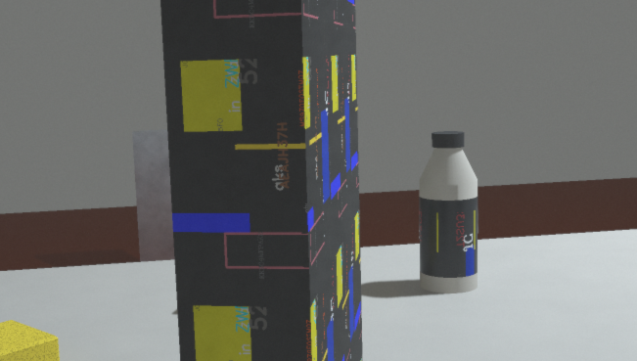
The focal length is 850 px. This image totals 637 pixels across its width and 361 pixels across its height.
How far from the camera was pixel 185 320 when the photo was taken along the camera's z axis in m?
0.318

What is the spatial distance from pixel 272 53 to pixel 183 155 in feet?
0.163

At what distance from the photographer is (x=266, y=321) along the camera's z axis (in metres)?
0.314

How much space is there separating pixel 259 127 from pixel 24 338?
1.252 feet

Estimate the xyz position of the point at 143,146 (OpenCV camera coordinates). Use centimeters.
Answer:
(-60.5, -11.8, 290.5)

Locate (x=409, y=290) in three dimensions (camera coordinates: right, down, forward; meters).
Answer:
(0.086, 0.104, 0.808)

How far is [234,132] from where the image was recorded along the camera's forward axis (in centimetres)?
30.5

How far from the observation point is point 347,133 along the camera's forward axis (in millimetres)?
446

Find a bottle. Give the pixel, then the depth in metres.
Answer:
(448, 217), 0.783 metres

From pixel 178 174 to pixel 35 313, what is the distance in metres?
0.509

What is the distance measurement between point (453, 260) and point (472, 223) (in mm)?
39

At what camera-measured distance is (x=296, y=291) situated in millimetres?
311

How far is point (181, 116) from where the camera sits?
0.307 m

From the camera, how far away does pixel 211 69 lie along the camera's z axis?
0.993 feet

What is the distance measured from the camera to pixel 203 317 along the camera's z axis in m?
0.317
